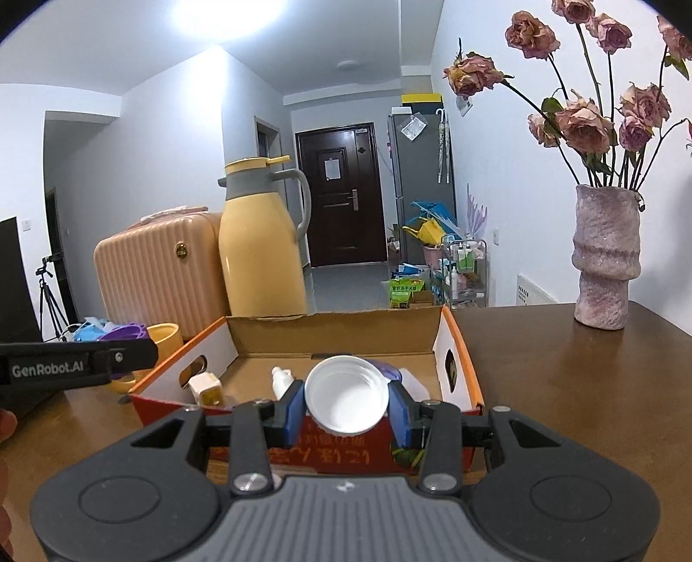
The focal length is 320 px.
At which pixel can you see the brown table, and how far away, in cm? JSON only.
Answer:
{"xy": [583, 389], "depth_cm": 30.2}

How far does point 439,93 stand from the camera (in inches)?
100.91

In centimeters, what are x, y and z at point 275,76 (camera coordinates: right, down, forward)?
(-88.4, -292.3, 312.9)

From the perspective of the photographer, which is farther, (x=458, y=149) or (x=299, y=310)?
(x=458, y=149)

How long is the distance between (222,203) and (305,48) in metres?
1.92

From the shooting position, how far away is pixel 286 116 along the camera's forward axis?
4.08 m

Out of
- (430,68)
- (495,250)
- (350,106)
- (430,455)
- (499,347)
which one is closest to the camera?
(430,455)

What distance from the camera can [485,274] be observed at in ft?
6.38

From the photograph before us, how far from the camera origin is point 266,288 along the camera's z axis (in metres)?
0.51

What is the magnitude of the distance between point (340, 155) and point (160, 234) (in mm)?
4417

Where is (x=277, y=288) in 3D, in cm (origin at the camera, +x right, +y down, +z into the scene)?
(-11.4, -3.8, 51.8)

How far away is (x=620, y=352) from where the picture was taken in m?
0.35

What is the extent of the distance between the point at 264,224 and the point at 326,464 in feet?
1.24

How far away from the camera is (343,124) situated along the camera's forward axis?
4.14 metres

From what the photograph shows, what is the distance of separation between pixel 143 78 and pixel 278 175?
134.76 inches

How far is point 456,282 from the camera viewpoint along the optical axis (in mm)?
1984

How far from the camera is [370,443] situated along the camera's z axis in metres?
0.23

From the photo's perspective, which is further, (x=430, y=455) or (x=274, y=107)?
(x=274, y=107)

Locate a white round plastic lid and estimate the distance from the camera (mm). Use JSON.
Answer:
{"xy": [346, 394], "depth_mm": 143}
